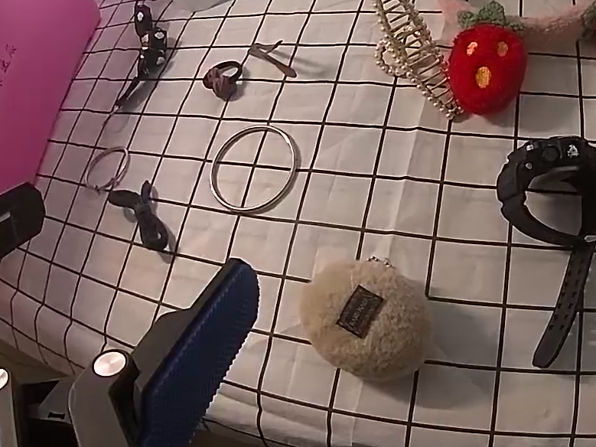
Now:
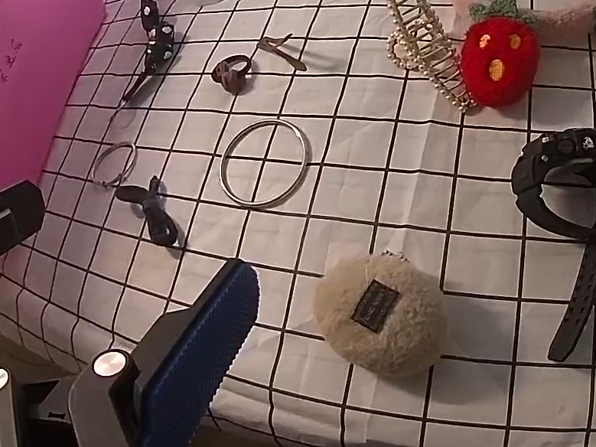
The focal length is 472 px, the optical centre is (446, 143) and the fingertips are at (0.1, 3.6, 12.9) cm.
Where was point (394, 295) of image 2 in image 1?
[378, 301]
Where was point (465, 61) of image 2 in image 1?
[453, 68]
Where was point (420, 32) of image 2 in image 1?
[408, 39]
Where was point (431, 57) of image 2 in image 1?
[419, 64]
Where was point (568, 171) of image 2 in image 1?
[553, 179]
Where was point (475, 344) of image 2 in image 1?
[459, 350]
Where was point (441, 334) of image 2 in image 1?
[424, 339]
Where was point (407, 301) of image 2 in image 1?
[391, 306]
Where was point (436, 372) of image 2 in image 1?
[421, 377]
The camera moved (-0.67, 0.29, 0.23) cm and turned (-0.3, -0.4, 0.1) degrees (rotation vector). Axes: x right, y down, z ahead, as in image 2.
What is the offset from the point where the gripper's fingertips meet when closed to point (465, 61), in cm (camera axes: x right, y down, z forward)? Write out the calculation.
Same point in image 1: (453, 68)
Lens distortion: small
With the camera's turn undone = (453, 68) rotated by (0.3, 0.4, -0.1) degrees = (456, 65)
Disparity in x = 456 - 465 = -9 px, too small to triangulate
Estimated depth ≈ 32.9 cm
Right of the camera = (x - centre x) × depth / focal length = (465 - 446) × 32.9 / 472 = 1.3 cm
Down from the camera = (y - centre y) × depth / focal length = (61 - 143) × 32.9 / 472 = -5.7 cm
Offset = (right, down, depth) - fingertips = (1.3, -5.7, 32.9) - (0.1, 3.6, 12.9) = (1.2, -9.3, 20.0) cm
If I closed now, would that point be between the fingertips? no
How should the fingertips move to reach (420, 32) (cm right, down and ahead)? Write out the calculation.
Same point in image 1: (408, 39)
Lens distortion: small
With the camera's turn undone = (408, 39) rotated by (0.3, 0.4, -0.1) degrees = (411, 37)
Disparity in x = 411 - 420 = -9 px, too small to triangulate
Estimated depth ≈ 33.5 cm
Right of the camera = (x - centre x) × depth / focal length = (420 - 446) × 33.5 / 472 = -1.8 cm
Down from the camera = (y - centre y) × depth / focal length = (32 - 143) × 33.5 / 472 = -7.9 cm
Offset = (right, down, depth) - fingertips = (-1.8, -7.9, 33.5) - (0.1, 3.6, 12.9) = (-1.9, -11.5, 20.6) cm
If I closed now, would that point be between the fingertips? no
